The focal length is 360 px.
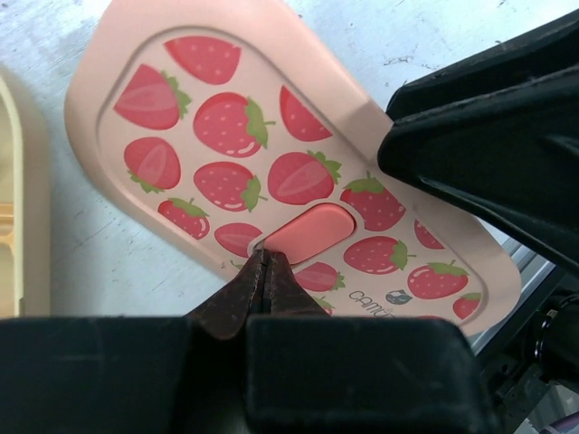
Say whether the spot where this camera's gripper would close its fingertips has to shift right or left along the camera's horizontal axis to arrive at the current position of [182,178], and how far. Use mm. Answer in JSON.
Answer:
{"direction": "left", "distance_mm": 31}

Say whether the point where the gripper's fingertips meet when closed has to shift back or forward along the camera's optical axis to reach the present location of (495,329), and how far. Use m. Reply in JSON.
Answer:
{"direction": "forward", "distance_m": 0.099}

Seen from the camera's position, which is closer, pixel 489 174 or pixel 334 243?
pixel 489 174

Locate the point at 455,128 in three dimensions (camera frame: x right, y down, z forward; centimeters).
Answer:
(3.7, -2.0, 7.5)

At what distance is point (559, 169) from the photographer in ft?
0.23

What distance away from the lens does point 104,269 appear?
0.495 feet

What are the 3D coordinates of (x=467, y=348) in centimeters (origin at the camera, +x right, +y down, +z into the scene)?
(1.7, 1.2, 3.3)

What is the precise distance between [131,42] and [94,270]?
0.312 ft

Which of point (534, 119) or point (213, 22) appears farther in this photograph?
point (213, 22)

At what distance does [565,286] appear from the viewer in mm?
256

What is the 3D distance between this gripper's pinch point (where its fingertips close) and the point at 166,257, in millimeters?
48

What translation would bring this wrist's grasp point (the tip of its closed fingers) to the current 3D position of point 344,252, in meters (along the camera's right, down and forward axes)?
(0.029, -0.004, -0.012)

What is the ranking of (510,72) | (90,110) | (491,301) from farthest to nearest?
1. (491,301)
2. (90,110)
3. (510,72)

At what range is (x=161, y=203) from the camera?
0.452 feet

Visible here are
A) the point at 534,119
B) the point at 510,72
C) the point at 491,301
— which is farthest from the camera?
the point at 491,301

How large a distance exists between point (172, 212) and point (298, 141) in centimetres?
6.1

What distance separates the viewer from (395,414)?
2.9cm

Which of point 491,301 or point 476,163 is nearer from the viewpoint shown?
point 476,163

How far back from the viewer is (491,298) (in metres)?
0.14

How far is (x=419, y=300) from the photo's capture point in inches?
5.75

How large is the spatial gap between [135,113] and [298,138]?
53 millimetres

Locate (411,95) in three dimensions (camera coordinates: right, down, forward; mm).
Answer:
(37, -36, 101)

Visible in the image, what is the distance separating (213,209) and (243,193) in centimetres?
1.5

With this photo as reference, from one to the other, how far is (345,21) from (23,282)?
0.567ft

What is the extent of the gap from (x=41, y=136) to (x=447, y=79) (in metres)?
0.13

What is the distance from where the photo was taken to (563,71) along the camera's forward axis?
67mm

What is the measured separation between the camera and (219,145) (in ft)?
0.38
